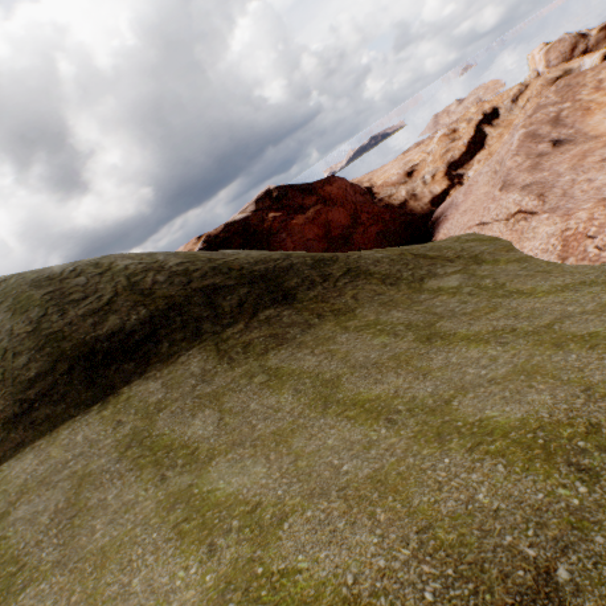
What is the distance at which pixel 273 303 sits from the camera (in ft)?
46.4

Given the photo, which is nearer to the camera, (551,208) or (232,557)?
(232,557)

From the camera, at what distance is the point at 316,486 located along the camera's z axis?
18.6 ft

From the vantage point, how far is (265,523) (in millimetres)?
5381

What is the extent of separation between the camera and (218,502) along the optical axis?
6414 millimetres

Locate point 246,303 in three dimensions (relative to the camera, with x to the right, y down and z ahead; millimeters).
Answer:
(-1834, 10, 14235)

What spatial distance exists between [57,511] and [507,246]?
16.3m

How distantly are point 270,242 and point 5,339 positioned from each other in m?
17.0

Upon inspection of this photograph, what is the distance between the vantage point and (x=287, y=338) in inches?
487

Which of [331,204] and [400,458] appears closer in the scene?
[400,458]

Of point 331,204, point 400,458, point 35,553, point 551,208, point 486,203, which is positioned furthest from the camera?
point 331,204

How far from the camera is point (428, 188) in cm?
3929

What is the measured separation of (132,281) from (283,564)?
44.1ft

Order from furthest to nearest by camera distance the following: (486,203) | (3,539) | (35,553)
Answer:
1. (486,203)
2. (3,539)
3. (35,553)

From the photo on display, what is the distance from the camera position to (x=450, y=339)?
31.3ft

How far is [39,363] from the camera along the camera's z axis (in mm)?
12910

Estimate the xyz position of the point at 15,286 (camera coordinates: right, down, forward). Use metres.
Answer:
(-10.65, -0.63, 16.33)

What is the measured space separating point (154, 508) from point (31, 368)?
8.09 metres

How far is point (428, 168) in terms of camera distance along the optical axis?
4491 centimetres

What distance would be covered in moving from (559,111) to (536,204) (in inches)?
576

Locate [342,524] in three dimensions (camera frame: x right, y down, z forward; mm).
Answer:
(436, 2401, 4609)

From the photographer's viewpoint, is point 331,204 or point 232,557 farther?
point 331,204

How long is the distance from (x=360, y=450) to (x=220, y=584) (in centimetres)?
253
